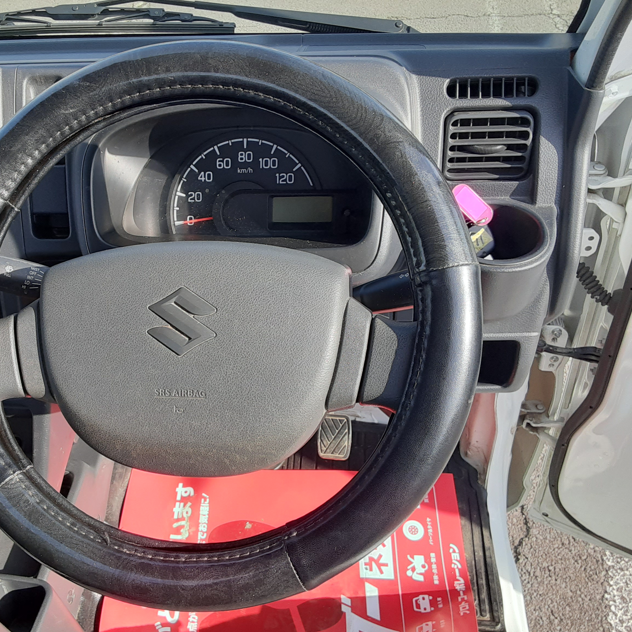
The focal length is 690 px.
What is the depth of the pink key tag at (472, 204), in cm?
60.5
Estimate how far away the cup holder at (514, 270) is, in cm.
62.3
